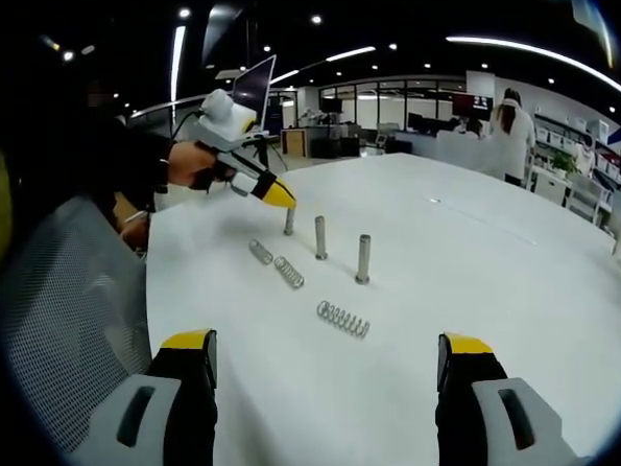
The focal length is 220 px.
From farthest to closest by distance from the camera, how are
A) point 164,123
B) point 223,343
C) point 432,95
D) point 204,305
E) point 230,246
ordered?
point 164,123
point 432,95
point 230,246
point 204,305
point 223,343

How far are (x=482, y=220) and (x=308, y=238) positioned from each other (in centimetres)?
36.7

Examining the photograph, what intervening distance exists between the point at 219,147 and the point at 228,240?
0.157 meters

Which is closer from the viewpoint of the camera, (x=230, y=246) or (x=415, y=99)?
(x=230, y=246)

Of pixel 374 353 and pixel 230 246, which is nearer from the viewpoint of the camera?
pixel 374 353

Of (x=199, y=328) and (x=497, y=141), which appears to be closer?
(x=199, y=328)

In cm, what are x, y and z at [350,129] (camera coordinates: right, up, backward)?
(91.6, 247.8, -479.6)

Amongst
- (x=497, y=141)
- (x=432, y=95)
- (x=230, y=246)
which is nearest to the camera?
(x=230, y=246)

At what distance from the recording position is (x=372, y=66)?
4.454 meters

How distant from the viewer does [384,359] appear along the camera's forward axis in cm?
15.6

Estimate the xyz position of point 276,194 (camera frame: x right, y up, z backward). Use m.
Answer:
(-0.048, 0.053, -0.302)

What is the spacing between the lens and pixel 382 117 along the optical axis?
5176mm

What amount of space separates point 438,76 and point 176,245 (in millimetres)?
6264

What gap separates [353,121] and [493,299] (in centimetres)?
637.5

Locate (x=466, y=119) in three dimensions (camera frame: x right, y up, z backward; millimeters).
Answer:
(2117, 1600, -2201)

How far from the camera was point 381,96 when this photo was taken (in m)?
4.941

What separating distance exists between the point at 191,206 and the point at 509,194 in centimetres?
101.1

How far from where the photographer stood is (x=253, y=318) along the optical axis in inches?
8.23

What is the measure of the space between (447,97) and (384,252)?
5.852m

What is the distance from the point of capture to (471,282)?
21.9 cm

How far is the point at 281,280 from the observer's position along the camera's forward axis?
0.259m

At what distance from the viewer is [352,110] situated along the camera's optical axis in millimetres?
5494

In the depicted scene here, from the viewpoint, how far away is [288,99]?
18.094 ft
